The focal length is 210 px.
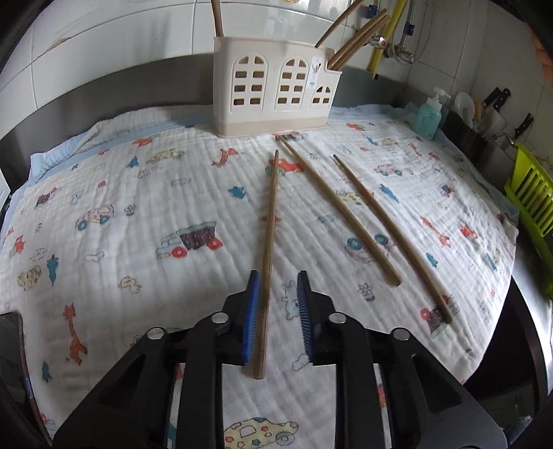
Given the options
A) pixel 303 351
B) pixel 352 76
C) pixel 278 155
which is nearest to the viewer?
pixel 303 351

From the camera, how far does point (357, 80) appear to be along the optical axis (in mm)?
420

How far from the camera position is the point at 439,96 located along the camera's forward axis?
1.237ft

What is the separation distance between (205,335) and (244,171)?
0.186 m

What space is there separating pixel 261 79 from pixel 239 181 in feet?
0.461

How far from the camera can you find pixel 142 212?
16.7 cm

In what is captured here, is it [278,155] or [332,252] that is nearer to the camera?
[332,252]

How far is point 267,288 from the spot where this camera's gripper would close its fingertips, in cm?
1.7

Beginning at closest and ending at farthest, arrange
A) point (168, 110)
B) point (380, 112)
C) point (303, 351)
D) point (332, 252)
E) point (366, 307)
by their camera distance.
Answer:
point (303, 351), point (366, 307), point (332, 252), point (168, 110), point (380, 112)

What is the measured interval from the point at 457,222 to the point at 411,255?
0.144 metres

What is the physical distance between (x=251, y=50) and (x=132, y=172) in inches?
7.88

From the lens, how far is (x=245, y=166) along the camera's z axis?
0.229 m

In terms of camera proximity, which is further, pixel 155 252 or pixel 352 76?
pixel 352 76

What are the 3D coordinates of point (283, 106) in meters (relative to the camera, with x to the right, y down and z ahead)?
(0.006, -0.165, 0.270)

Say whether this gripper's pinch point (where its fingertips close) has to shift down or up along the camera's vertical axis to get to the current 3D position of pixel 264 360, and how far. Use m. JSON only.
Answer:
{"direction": "down", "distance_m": 0.048}

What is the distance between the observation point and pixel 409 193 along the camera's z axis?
0.809ft

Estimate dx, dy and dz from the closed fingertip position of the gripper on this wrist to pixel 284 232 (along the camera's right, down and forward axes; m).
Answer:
(0.005, -0.027, 0.046)

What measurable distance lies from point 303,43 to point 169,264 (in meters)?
0.289

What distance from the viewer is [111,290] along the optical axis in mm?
115

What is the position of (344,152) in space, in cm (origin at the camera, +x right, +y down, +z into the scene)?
(9.4, -10.3, 28.8)

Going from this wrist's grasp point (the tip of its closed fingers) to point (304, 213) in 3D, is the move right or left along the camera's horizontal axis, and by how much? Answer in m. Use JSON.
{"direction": "right", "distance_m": 0.023}

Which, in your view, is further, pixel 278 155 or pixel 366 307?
pixel 278 155

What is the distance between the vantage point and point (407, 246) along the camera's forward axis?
179 millimetres

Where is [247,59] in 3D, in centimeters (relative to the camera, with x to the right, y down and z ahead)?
(-3.8, -19.5, 19.7)

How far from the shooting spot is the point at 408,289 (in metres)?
0.151

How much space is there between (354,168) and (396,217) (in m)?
0.087

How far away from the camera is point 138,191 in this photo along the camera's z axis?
18.3 cm
